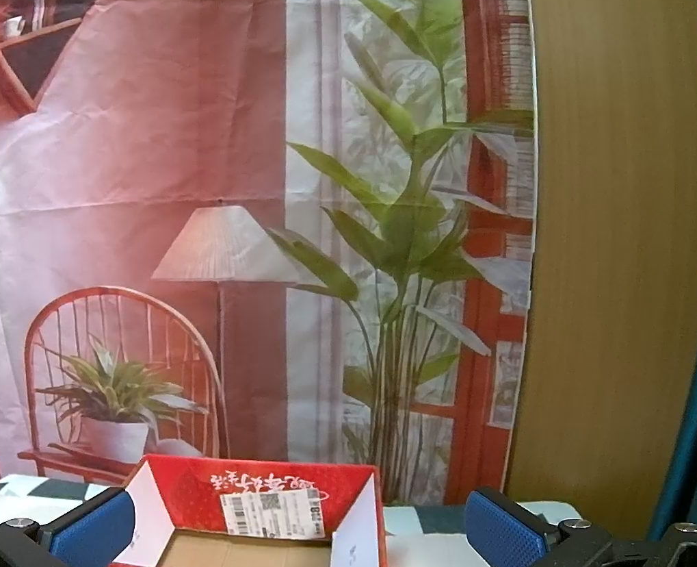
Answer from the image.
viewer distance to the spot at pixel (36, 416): 89.8 cm
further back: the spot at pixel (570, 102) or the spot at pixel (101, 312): the spot at pixel (101, 312)
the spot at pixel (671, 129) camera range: 71.7 cm
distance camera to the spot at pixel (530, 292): 82.1 cm
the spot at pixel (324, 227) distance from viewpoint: 83.1 cm
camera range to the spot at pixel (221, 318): 85.9 cm
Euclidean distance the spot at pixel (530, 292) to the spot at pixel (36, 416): 98.9 cm
